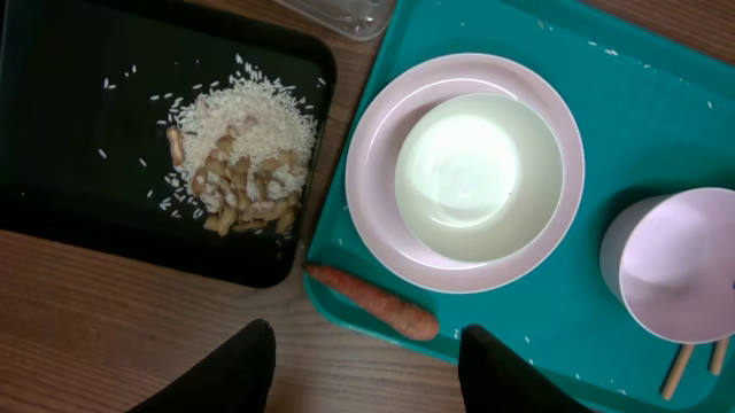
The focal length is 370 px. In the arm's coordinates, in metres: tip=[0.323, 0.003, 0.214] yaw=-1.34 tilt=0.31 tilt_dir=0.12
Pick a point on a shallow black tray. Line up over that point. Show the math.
Shallow black tray: at (75, 201)
Going straight down, the gripper lands at: (357, 214)
Error right in the picture ≈ -0.233 m
Error up in the picture ≈ 0.005 m
Picture right, in the arm's axes = (cos(yaw), sin(yaw)) = (cos(-1.34), sin(-1.34)) = (0.229, -0.973)
Picture up, in the arm's axes = (-sin(yaw), cos(yaw)) = (0.973, 0.229)
Move = error right × picture right + error up × picture up = -0.233 × (0.229, -0.973) + 0.005 × (0.973, 0.229) = (-0.048, 0.228) m
New position = tip + move = (0.323, 0.003) + (-0.048, 0.228) = (0.275, 0.231) m
Distance to move = √((-0.048)² + 0.228²) = 0.233 m
Lined up to begin with (within 0.02 m)? 0.233 ≥ 0.02, so no
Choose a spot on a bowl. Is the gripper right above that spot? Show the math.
Bowl: at (480, 166)
Going straight down, the gripper lands at: (357, 214)
Error right in the picture ≈ 0.098 m
Error up in the picture ≈ 0.038 m
Picture right, in the arm's axes = (cos(yaw), sin(yaw)) = (cos(-1.34), sin(-1.34)) = (0.229, -0.973)
Picture up, in the arm's axes = (-sin(yaw), cos(yaw)) = (0.973, 0.229)
Move = error right × picture right + error up × picture up = 0.098 × (0.229, -0.973) + 0.038 × (0.973, 0.229) = (0.059, -0.087) m
New position = tip + move = (0.323, 0.003) + (0.059, -0.087) = (0.382, -0.084) m
Distance to move = √(0.059² + (-0.087)²) = 0.105 m
Lined up (within 0.02 m)? 0.105 ≥ 0.02, so no
